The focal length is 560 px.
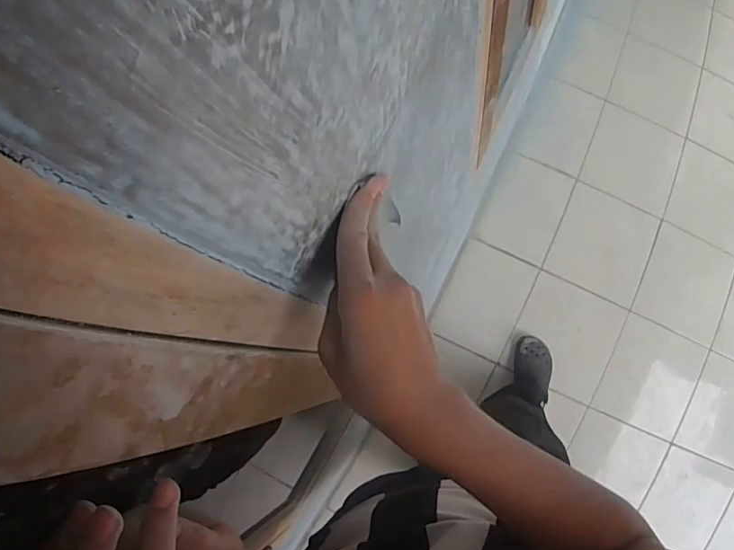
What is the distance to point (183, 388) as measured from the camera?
0.931 ft

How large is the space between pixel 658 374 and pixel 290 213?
149.4cm

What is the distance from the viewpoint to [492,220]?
1.613 m

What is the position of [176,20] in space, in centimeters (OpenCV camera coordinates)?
(-5.7, -7.6, 14.6)

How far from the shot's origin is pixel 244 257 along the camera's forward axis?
0.932ft

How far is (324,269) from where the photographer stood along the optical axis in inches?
16.06

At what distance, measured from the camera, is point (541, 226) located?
5.208 feet

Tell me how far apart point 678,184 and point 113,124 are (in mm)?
1767

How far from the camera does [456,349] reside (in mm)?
1585

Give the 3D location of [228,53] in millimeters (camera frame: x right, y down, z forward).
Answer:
(-49, -77, 179)

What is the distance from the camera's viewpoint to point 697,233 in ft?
4.940

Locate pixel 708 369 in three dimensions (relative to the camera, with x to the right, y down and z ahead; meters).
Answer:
(1.036, 0.312, 1.435)

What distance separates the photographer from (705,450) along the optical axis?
138.5cm

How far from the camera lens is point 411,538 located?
0.447m
